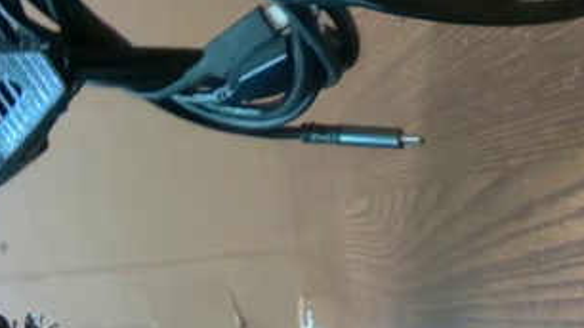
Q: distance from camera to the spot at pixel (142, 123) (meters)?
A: 0.969m
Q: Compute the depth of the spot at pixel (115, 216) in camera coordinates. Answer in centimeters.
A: 94.3cm
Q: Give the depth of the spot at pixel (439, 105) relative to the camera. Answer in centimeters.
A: 35.8cm
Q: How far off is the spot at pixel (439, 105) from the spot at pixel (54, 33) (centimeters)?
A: 22.9cm
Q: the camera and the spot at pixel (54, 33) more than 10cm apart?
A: yes
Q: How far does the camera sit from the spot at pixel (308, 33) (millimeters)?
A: 158mm
